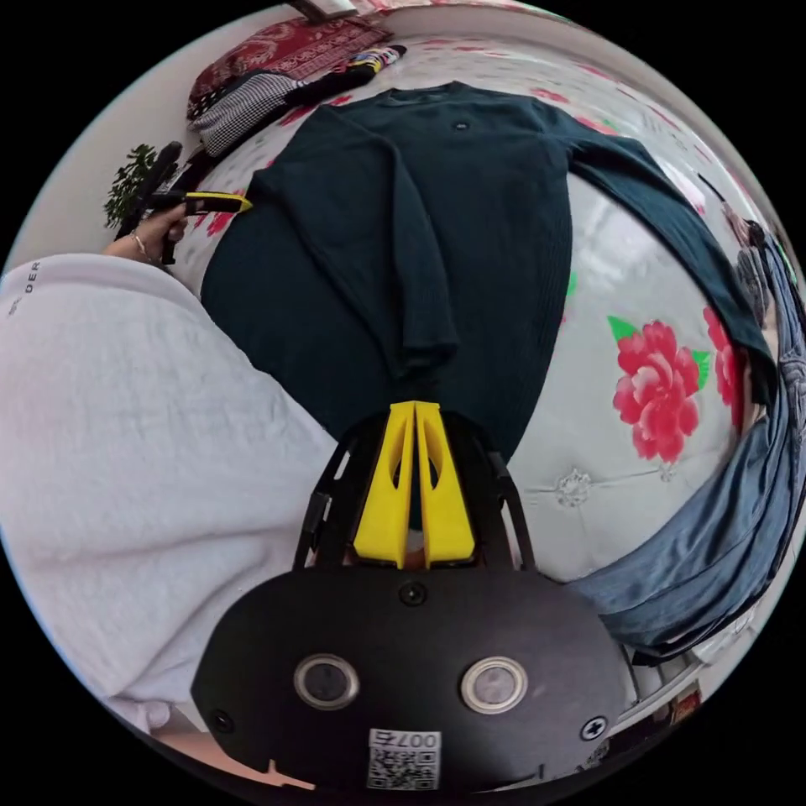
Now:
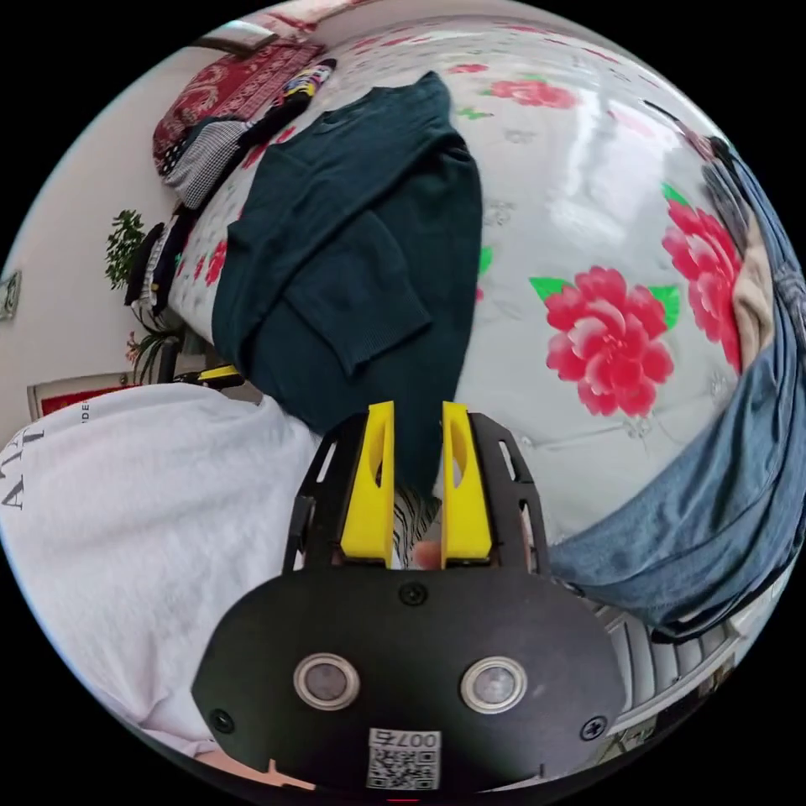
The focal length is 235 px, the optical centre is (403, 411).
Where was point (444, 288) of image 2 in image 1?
[530, 301]
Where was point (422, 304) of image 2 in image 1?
[505, 311]
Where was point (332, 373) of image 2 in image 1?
[371, 364]
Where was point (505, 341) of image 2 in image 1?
[580, 372]
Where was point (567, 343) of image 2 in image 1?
[631, 387]
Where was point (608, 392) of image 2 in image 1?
[653, 438]
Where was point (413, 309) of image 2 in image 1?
[495, 313]
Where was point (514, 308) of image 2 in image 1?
[591, 341]
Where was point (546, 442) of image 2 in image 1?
[601, 480]
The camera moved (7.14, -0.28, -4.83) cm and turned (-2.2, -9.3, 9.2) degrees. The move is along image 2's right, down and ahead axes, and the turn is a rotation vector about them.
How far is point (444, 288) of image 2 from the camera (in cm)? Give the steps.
Same point in image 1: (530, 301)
Lens distortion: too large to triangulate
Depth ≈ 18.3 cm
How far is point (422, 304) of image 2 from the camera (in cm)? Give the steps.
Same point in image 1: (505, 311)
Lens distortion: too large to triangulate
Depth ≈ 19.1 cm
